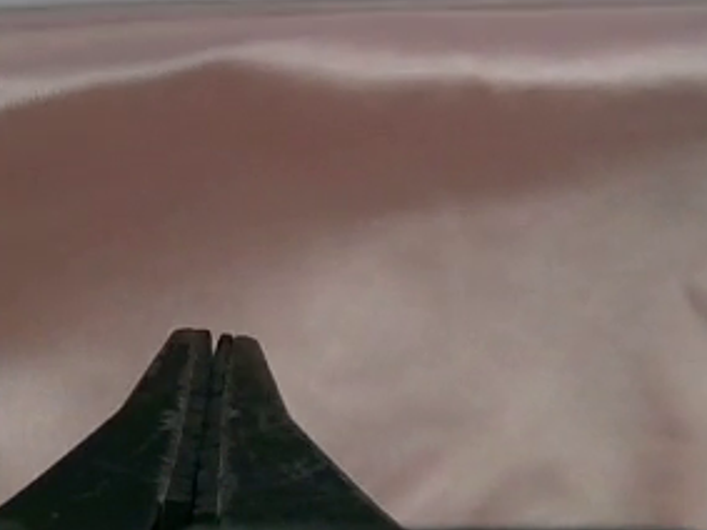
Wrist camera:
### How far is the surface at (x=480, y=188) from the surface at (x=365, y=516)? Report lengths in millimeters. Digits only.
163

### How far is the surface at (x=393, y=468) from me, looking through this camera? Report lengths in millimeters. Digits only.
261

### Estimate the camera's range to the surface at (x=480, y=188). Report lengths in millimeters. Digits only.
235

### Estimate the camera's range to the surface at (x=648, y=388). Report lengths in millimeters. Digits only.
294

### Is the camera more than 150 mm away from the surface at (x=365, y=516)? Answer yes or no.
no

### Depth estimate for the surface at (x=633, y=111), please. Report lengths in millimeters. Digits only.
247

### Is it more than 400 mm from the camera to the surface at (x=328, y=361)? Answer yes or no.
no

